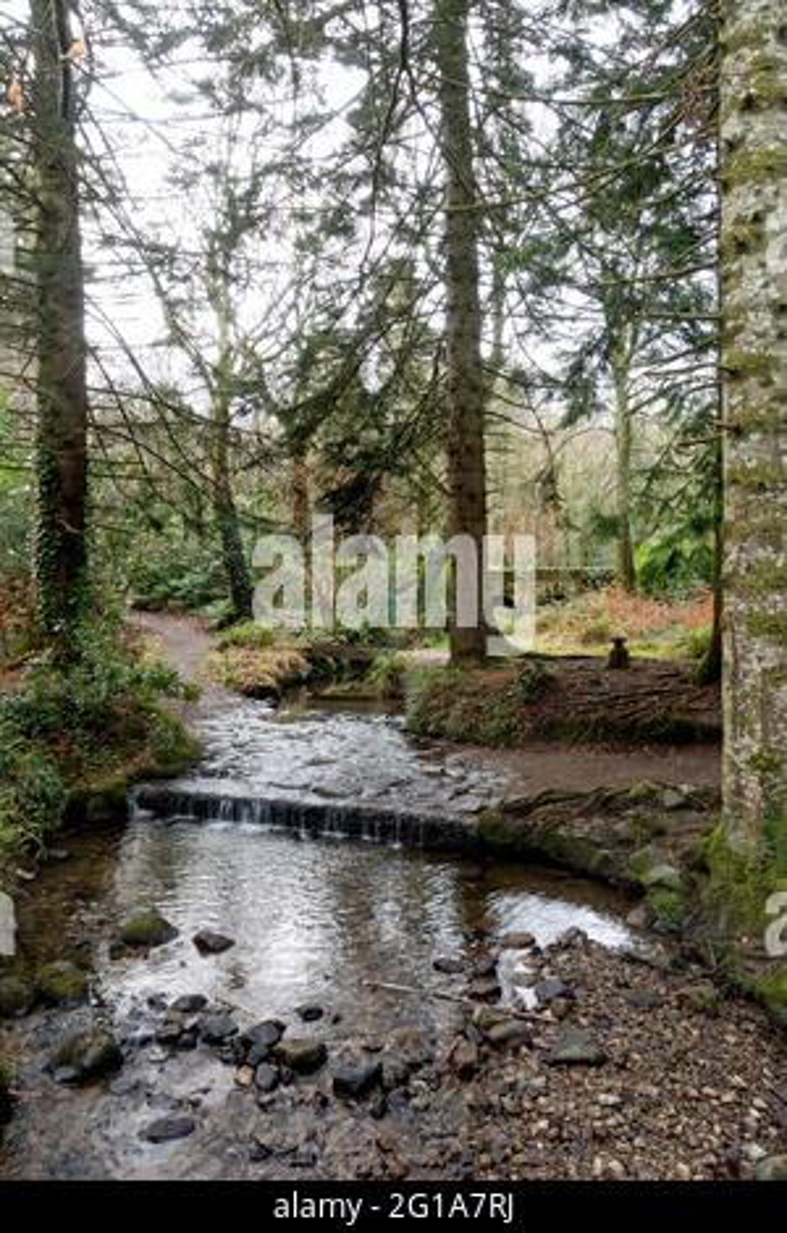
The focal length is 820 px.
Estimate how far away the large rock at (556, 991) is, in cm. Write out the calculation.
Edges: (535, 994), (571, 986)
Real span ~ 17.4 cm
Apparent span = sqrt((571 - 535)**2 + (994 - 986)**2) = 37 px
Distance from the camera = focal length * real span / apparent span = 820 * 17.4 / 37 = 385.6 cm
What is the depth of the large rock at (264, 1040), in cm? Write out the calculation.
Edges: (278, 1019), (249, 1066)
Real span ~ 24.5 cm
Apparent span = sqrt((278 - 249)**2 + (1066 - 1019)**2) = 55 px
Distance from the camera = focal length * real span / apparent span = 820 * 24.5 / 55 = 365.3 cm
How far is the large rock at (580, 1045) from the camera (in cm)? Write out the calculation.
Edges: (546, 1053), (606, 1054)
Real span ~ 24.8 cm
Apparent span = sqrt((606 - 546)**2 + (1054 - 1053)**2) = 60 px
Distance from the camera = focal length * real span / apparent span = 820 * 24.8 / 60 = 338.9 cm
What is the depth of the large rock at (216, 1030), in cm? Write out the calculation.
Edges: (199, 1029), (238, 1029)
Real span ~ 17.9 cm
Apparent span = 238 - 199 = 39 px
Distance from the camera = focal length * real span / apparent span = 820 * 17.9 / 39 = 376.4 cm
